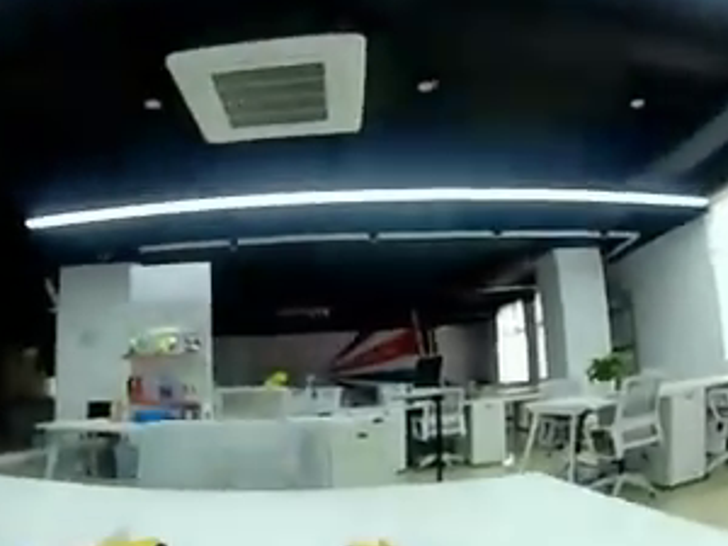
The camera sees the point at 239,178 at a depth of 12.1 feet.
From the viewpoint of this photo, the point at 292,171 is 12.1 feet away.
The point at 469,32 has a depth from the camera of 7.9 feet.
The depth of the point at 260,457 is 3.6 feet.
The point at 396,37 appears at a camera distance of 7.9 feet.
